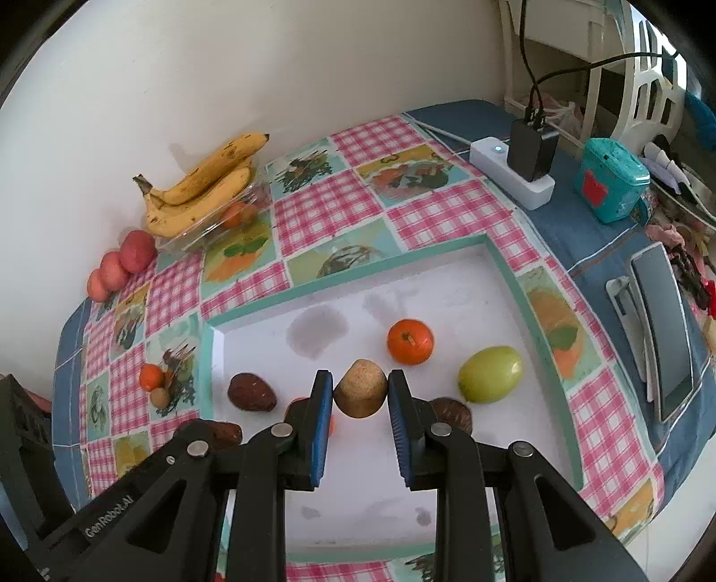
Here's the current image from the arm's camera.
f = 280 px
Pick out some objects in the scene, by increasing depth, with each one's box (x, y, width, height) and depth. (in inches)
- dark brown fruit: [430, 397, 43, 37], 6.5 in
- green mango: [458, 346, 65, 57], 6.6 in
- white tray: [200, 237, 382, 324], 6.9 in
- black power adapter: [507, 119, 52, 63], 8.2 in
- dark brown fruit: [227, 372, 50, 39], 8.4 in
- white power strip: [469, 137, 86, 73], 10.8 in
- yellow banana: [134, 167, 117, 71], 11.8 in
- yellow banana: [151, 133, 118, 72], 11.9 in
- clear plastic container: [157, 165, 115, 91], 12.5 in
- red apple: [119, 230, 38, 44], 14.5 in

